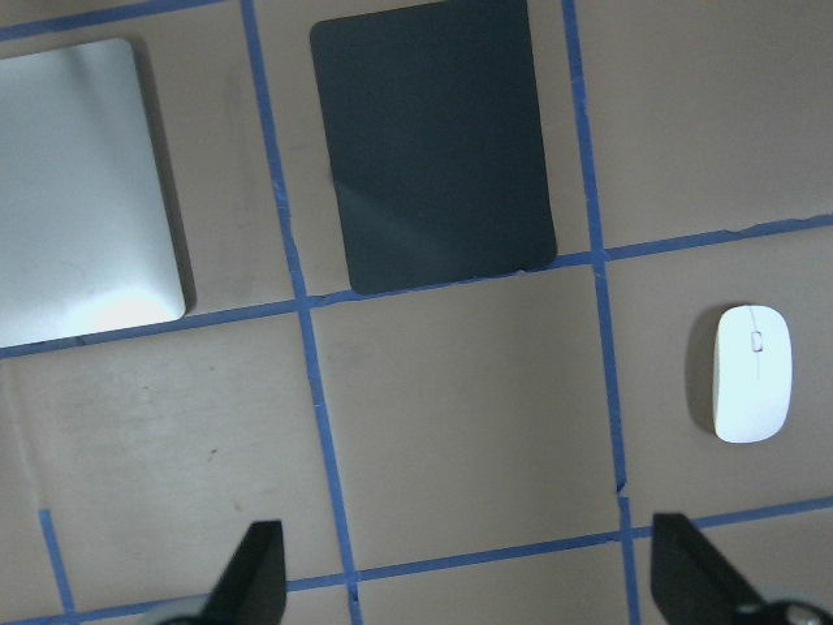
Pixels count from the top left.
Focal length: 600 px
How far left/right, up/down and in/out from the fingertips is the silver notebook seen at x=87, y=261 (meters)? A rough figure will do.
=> left by 0.27 m / up by 0.07 m / forward by 0.32 m
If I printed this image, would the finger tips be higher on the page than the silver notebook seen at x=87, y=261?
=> no
